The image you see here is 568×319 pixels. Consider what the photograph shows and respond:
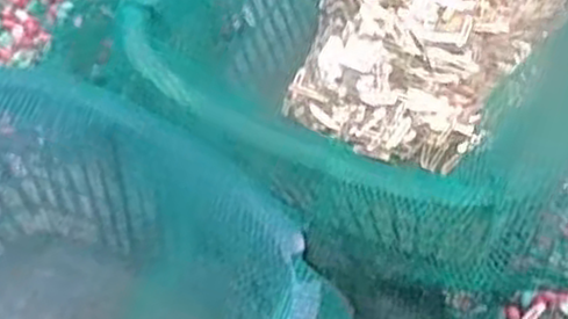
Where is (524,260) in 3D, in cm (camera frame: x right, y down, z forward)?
(18.4, 7.7, 66.1)

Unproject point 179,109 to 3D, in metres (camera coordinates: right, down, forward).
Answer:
(-0.070, -0.035, 0.609)

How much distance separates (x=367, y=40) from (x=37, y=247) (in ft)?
1.082

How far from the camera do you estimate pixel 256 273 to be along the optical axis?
60.4cm

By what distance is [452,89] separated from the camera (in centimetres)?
76.4

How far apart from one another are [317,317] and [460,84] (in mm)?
334

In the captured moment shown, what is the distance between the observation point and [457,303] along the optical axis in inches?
25.71

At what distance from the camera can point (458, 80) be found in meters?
0.767

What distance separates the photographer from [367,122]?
759 millimetres

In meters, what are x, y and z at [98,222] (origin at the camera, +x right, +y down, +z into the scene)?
(-0.144, 0.048, 0.718)

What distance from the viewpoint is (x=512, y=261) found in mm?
663

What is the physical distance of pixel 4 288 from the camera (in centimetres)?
72.1

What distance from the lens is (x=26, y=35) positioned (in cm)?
84.1

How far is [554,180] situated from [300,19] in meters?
0.271

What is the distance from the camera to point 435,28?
795mm
